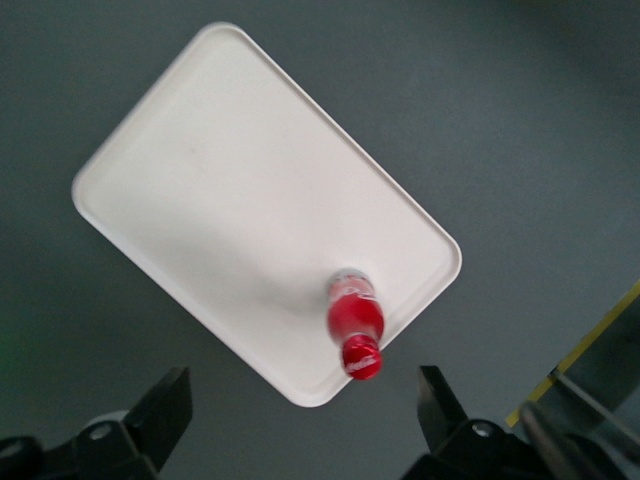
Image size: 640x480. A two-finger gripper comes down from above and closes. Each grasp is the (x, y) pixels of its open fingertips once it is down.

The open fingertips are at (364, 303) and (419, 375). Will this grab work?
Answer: No

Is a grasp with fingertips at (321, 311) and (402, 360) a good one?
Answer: Yes

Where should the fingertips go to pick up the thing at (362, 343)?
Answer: [[322, 343], [391, 325]]

